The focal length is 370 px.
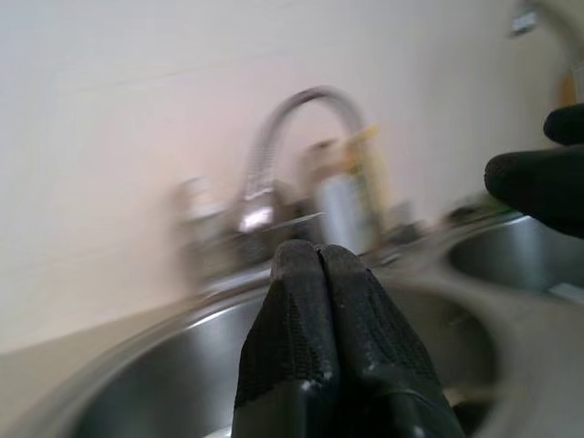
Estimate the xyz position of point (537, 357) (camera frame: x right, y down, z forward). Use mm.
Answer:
(158, 91, 241)

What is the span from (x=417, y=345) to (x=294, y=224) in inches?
18.82

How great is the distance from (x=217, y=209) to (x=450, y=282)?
326mm

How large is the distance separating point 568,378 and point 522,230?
384mm

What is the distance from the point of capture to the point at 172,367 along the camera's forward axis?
41.4 centimetres

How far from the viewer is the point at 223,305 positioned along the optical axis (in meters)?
0.489

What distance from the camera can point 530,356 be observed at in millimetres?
245

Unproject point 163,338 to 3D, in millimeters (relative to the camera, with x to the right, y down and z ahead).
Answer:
(-153, 141, 431)

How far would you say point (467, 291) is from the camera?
1.218ft

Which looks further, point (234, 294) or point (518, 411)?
point (234, 294)

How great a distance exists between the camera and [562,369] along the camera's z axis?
22.5 centimetres

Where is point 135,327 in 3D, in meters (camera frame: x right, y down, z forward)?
(-0.237, 0.162, 0.548)

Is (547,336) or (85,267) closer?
(547,336)

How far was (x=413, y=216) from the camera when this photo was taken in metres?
0.658

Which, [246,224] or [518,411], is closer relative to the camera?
[518,411]

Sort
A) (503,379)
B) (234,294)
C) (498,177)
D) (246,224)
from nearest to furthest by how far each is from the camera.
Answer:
(498,177) < (503,379) < (246,224) < (234,294)

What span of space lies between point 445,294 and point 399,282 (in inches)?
2.79

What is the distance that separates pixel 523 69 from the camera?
82.0 centimetres

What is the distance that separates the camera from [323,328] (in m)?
0.063

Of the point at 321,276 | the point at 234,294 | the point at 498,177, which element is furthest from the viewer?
the point at 234,294

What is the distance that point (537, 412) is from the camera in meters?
0.196

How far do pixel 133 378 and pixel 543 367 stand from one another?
0.359 m

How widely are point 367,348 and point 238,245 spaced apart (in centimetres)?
47.3
